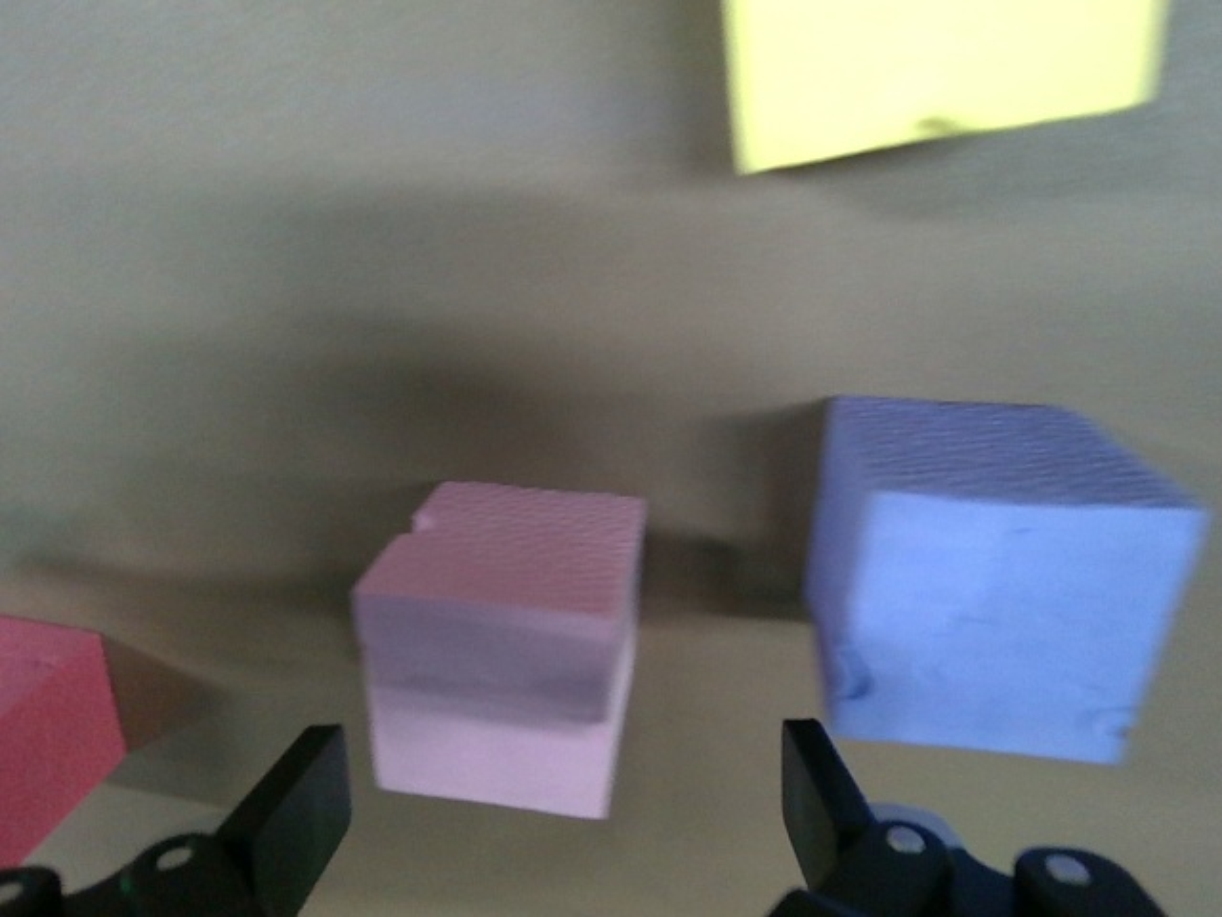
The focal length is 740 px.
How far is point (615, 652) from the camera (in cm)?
17.0
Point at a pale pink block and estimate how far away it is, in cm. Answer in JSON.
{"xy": [501, 652], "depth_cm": 16.4}
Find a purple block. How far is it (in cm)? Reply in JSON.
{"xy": [993, 575], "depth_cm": 14.2}
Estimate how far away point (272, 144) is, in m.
0.185
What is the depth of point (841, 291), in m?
0.180
